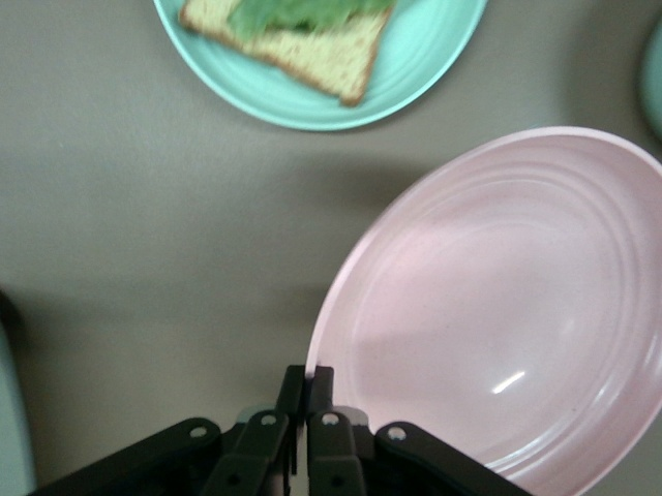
How much is the distance from the pink plate at (495, 311) to pixel (35, 472) (cm)? Number only. Answer: 38.2
How far does the pink plate at (495, 311) lie from the point of view of this shot (cm)? Number only. Answer: 18.2
Which one is closer to the lens, pixel (498, 343) or pixel (35, 472), in this image? Answer: pixel (498, 343)
Let me know the depth of pixel (109, 468). Use cm. Number only. Answer: 9.6
depth from camera for pixel (473, 375)
Use cm. Number only. Answer: 19.4
If I drew a straight line from pixel (373, 183) to pixel (498, 343), how long would it be (cm)? Number only. Answer: 13.8
What's the camera depth reading for pixel (373, 183) (cm)? Number only. Answer: 28.0
